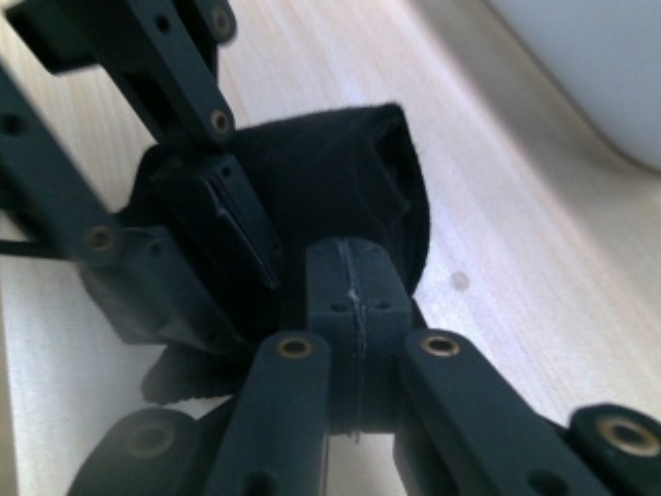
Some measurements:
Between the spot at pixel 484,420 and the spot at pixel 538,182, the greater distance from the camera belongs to the spot at pixel 538,182.
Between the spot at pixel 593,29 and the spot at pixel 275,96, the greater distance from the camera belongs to the spot at pixel 275,96.
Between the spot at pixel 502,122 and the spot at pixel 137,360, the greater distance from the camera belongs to the spot at pixel 502,122.
